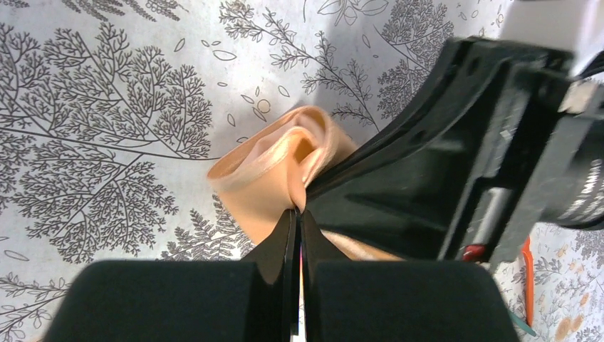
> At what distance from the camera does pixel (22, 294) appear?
13.6 cm
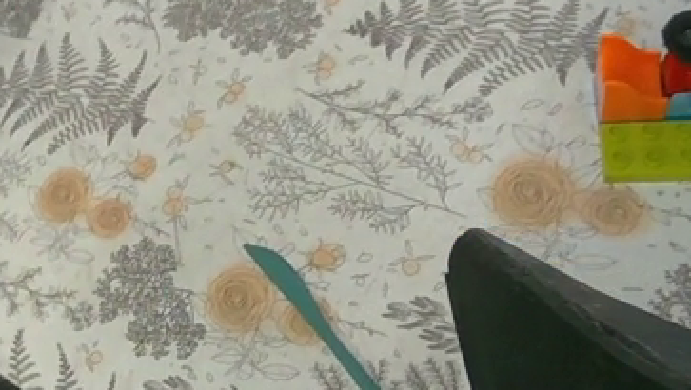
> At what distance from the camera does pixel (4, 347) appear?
48.2 cm
